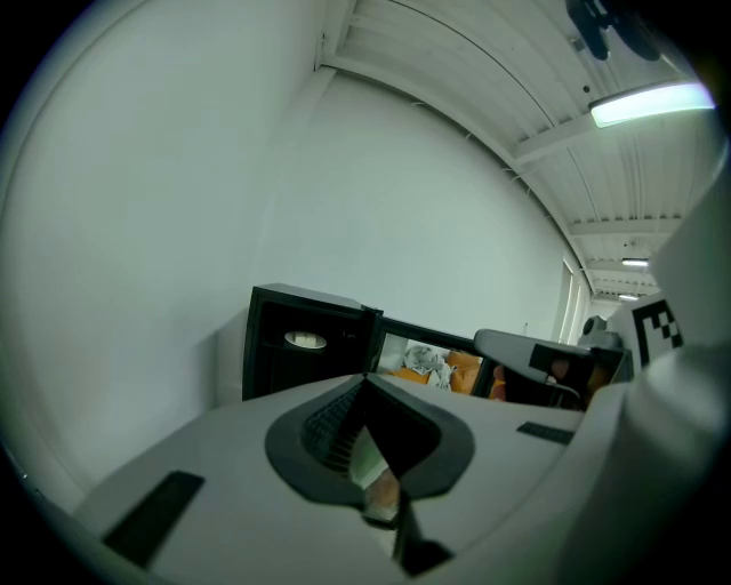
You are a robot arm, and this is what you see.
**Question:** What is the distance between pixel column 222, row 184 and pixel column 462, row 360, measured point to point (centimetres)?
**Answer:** about 187.1 centimetres

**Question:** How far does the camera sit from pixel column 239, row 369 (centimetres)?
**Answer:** about 80.1 centimetres

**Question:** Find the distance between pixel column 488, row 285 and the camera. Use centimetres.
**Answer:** about 133.3 centimetres

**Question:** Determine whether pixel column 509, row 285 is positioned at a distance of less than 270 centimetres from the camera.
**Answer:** yes

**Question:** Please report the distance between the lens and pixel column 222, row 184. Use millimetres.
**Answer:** about 620 millimetres

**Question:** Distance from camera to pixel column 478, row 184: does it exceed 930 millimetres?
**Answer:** yes

